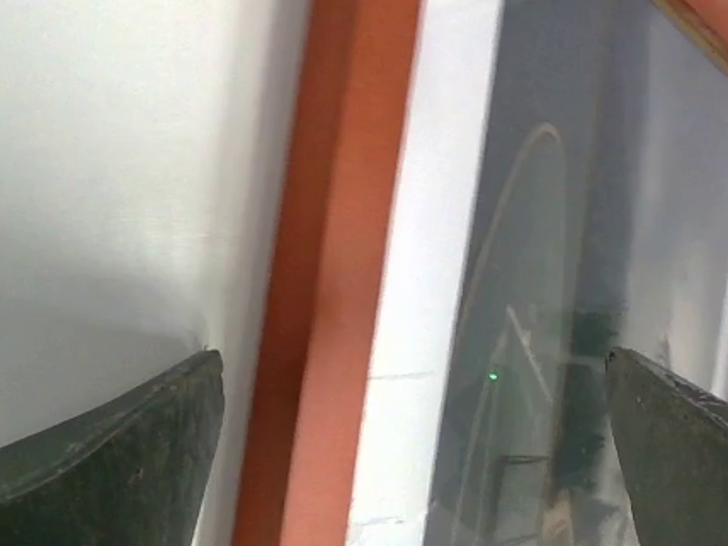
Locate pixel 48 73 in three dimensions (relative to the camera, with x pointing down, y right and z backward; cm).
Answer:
(-3.6, -5.7, -12.5)

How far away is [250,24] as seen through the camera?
0.151m

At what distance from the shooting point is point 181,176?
0.471ft

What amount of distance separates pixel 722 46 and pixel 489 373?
0.231 m

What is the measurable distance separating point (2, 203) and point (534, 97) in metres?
0.166

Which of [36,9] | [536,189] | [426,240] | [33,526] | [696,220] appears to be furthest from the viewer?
[696,220]

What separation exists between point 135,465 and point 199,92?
0.257ft

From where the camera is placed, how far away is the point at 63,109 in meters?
0.127

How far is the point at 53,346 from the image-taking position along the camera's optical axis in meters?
0.130

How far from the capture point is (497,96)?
211 mm

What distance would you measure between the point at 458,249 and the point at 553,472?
107mm

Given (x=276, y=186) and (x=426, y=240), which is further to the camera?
(x=426, y=240)

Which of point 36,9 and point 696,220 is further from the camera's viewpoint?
point 696,220

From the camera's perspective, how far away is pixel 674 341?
32.1 cm

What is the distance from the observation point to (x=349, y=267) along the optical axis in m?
0.160

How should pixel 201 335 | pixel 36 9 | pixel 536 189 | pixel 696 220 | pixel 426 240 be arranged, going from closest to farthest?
pixel 36 9, pixel 201 335, pixel 426 240, pixel 536 189, pixel 696 220

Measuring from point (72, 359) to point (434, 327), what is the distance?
102mm

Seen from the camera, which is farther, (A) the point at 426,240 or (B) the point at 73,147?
(A) the point at 426,240

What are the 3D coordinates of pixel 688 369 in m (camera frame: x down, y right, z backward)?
(0.051, 0.170, -0.336)

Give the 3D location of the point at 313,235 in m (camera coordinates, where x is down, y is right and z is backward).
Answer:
(-0.009, -0.011, -0.155)

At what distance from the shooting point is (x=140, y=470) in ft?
0.356

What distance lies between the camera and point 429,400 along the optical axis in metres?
0.200

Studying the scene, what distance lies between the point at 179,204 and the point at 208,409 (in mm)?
43
